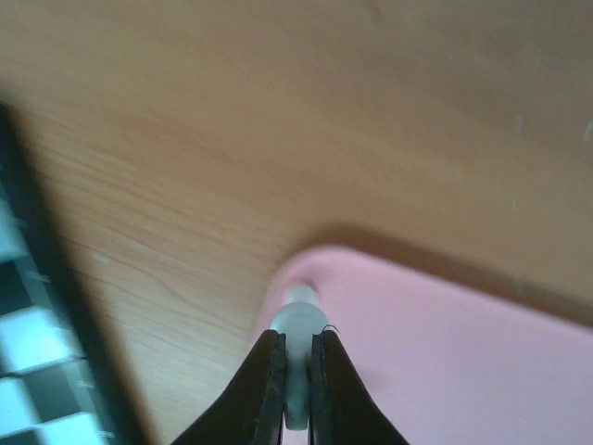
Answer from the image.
What distance separates point x=574, y=298 from point x=387, y=414? Answer in millimeters. Approximately 124 millimetres
I'd like the distance from the camera to point x=496, y=324. Answer in millimeters. Approximately 201 millimetres
Looking at this photo, what's the depth of point x=574, y=298? Answer in millimeters. Approximately 199 millimetres
